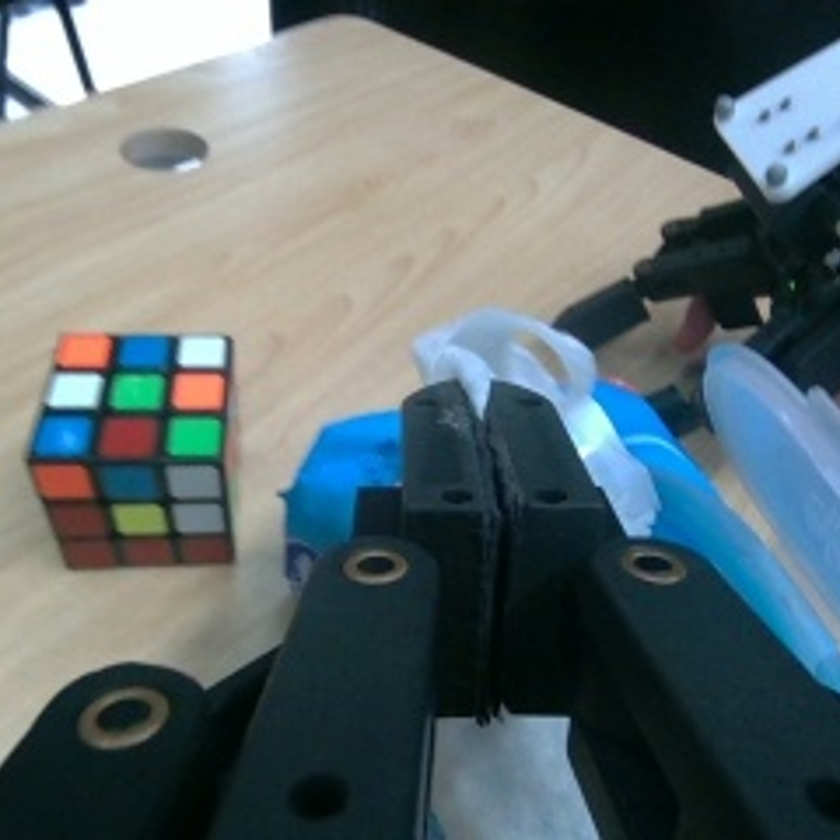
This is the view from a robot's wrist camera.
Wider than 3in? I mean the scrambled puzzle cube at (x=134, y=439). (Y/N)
N.
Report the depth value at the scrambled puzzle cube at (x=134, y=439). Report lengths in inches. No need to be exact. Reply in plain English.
The distance from the camera to the scrambled puzzle cube at (x=134, y=439) is 9in.
